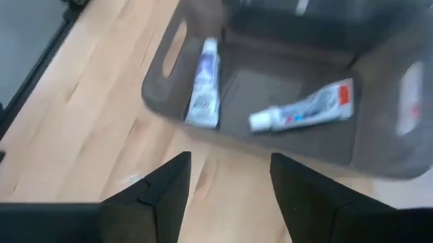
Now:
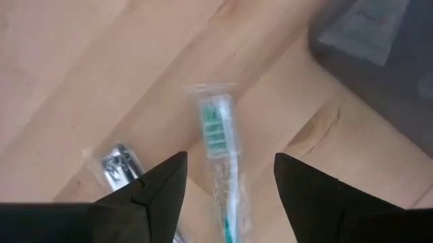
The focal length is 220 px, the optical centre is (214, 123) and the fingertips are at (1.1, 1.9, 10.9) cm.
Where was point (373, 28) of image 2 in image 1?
[204, 109]
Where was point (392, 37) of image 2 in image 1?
[217, 109]
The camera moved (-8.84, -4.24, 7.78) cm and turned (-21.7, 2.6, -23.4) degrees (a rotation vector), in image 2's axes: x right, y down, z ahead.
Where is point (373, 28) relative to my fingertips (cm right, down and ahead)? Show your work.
Match in image 1: (204, 109)
Lens distortion: small
With the camera's turn undone = (204, 109) rotated by (21.7, -2.6, 23.4) degrees = (218, 16)
Shift in x = 218 - 373 = -155 px
Pixels from centre = 218 - 214 = 4 px
Depth = (focal length * move right - pixels from centre * move ahead) / shift = (220 * (-8.84) - 4 * 7.78) / (-155) = (-1944.8 - 31.12) / (-155) = -1975.92 / (-155) = 12.7 cm
Right of the camera ~ 9.4 cm
Down from the camera ~ -5.6 cm
From the fingertips = (right, down, depth) - fingertips = (9.4, -5.6, 12.7) - (1.1, 1.9, 10.9) = (8.3, -7.5, 1.8) cm
Would closing now pinch that exact spot? no
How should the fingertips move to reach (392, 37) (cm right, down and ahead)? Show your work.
Match in image 1: (217, 109)
Lens distortion: small
With the camera's turn undone = (217, 109) rotated by (21.7, -2.6, 23.4) degrees = (231, 22)
Shift in x = 231 - 392 = -161 px
Pixels from centre = 231 - 214 = 17 px
Depth = (focal length * move right - pixels from centre * move ahead) / shift = (220 * (-8.84) - 17 * 7.78) / (-161) = (-1944.8 - 132.26) / (-161) = -2077.06 / (-161) = 12.9 cm
Right of the camera ~ 10.6 cm
Down from the camera ~ -5.1 cm
From the fingertips = (right, down, depth) - fingertips = (10.6, -5.1, 12.9) - (1.1, 1.9, 10.9) = (9.5, -7.0, 2.0) cm
Would closing now pinch that exact spot? no
